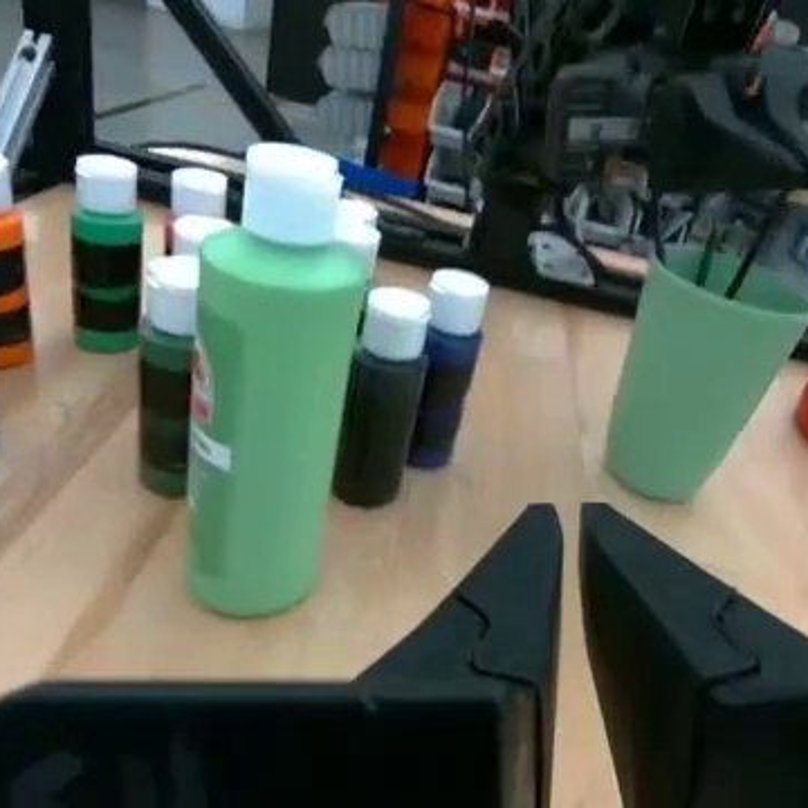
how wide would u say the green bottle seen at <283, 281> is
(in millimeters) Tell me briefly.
Width-wise, the green bottle seen at <283, 281> comes in at 46 millimeters.
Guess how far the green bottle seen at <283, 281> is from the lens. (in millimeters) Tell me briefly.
In camera coordinates, the green bottle seen at <283, 281> has a depth of 203 millimeters.
